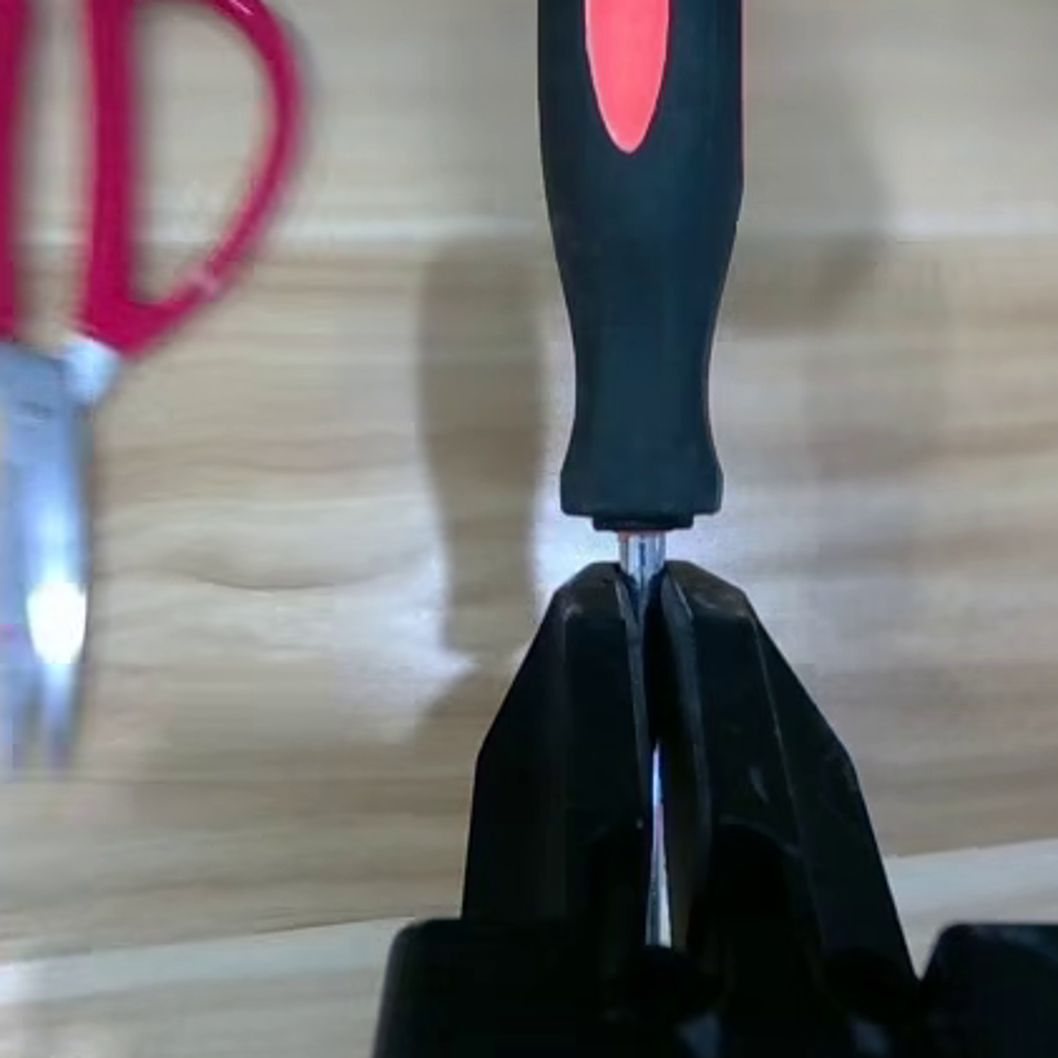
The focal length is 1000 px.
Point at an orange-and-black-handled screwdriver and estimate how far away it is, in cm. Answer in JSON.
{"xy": [639, 219], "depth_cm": 10.9}
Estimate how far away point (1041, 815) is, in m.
0.20
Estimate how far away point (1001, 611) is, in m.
0.21
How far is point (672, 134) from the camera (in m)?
0.11
